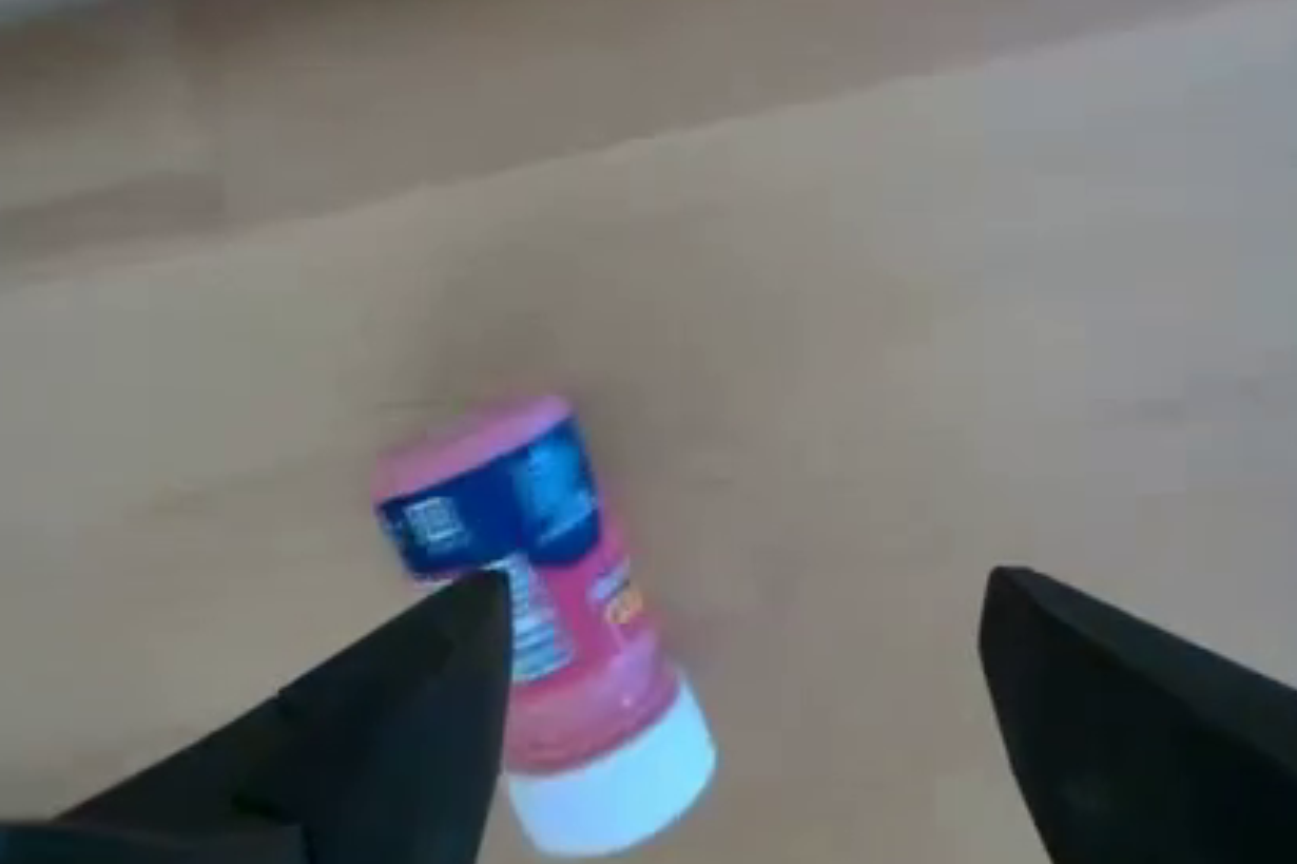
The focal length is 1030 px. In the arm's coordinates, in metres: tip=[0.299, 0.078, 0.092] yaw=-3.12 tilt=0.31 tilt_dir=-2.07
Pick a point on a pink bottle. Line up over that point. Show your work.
Pink bottle: at (545, 618)
Where the gripper would land: (615, 501)
Gap right in the image ≈ -0.016 m
Gap up in the image ≈ -0.016 m
Image right, in the arm's axes = (cos(yaw), sin(yaw)) = (cos(-3.12), sin(-3.12)) = (-1.000, -0.022)
Image up, in the arm's axes = (-sin(yaw), cos(yaw)) = (0.022, -1.000)
Move = gap right × image right + gap up × image up = -0.016 × (-1.000, -0.022) + (-0.016) × (0.022, -1.000) = (0.016, 0.016) m
Target = tip + move = (0.299, 0.078) + (0.016, 0.016) = (0.315, 0.094) m
Length of the move = √(0.016² + 0.016²) = 0.023 m
Lined up to begin with (within 0.02 m)? 0.023 ≥ 0.02, so no
